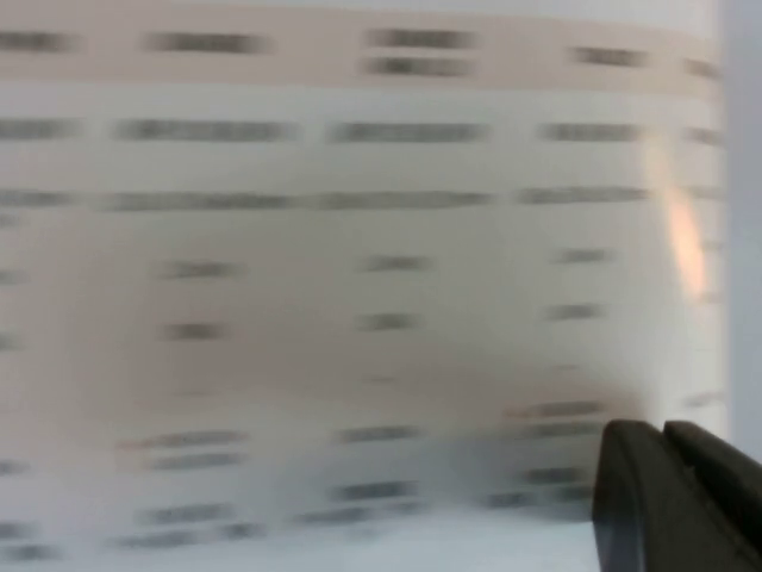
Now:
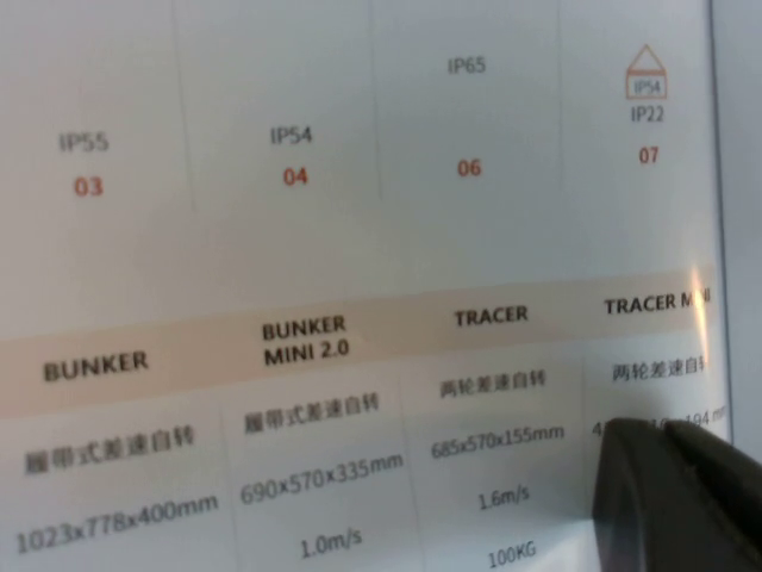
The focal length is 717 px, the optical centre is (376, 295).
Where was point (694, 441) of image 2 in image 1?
on the gripper
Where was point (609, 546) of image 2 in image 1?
on the gripper
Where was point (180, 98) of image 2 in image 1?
out of view
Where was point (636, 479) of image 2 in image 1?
on the gripper
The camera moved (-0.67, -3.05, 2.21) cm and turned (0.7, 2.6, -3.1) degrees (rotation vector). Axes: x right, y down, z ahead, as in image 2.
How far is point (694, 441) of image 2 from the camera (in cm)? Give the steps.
Same point in image 1: it moves with the camera, so can't triangulate
Estimated depth ≈ 10.1 cm
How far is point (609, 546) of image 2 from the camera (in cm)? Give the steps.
Same point in image 1: it moves with the camera, so can't triangulate
Estimated depth ≈ 11.0 cm
